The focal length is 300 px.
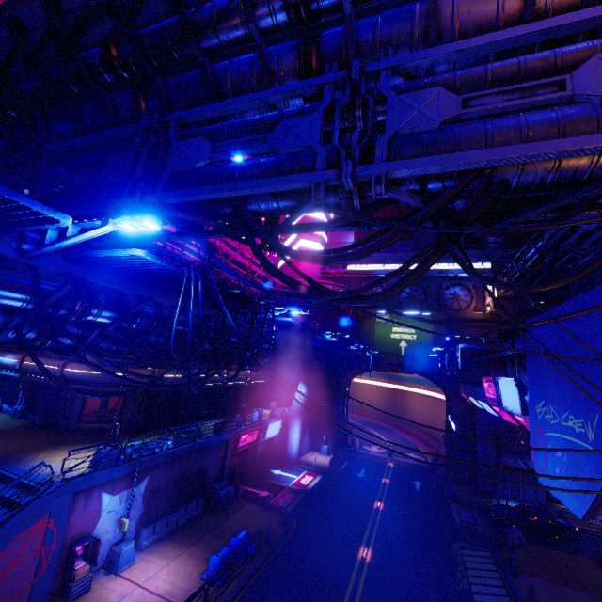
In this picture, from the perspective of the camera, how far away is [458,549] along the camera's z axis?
19.9m

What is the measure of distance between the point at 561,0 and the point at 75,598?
77.3 ft

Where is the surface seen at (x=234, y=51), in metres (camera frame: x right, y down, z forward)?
(-1.75, -6.59, 7.94)

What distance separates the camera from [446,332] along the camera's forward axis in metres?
36.5

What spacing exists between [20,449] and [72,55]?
19972mm

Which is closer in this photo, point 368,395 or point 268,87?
point 268,87

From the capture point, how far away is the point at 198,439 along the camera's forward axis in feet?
69.8

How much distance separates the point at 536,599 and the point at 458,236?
71.7 feet

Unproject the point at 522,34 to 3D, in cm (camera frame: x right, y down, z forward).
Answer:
(352, -423, 478)

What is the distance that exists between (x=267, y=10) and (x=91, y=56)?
16.6 feet

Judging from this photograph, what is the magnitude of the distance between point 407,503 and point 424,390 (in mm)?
30410

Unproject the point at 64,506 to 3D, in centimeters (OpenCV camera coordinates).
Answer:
(-1005, 873, 1279)

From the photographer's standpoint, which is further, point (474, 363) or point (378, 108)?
point (474, 363)

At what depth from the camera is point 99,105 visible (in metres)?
9.05

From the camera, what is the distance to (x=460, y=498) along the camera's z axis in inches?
1105

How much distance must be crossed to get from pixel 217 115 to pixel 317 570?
21367 millimetres

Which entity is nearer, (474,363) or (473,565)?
(473,565)

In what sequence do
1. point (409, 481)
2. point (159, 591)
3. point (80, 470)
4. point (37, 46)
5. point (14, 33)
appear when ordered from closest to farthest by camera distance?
point (14, 33) → point (37, 46) → point (159, 591) → point (80, 470) → point (409, 481)

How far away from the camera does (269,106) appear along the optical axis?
714 centimetres

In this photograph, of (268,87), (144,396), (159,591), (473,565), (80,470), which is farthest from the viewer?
(144,396)

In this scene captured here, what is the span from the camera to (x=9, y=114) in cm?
976

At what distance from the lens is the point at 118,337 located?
999 cm

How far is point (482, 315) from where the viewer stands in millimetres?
35250
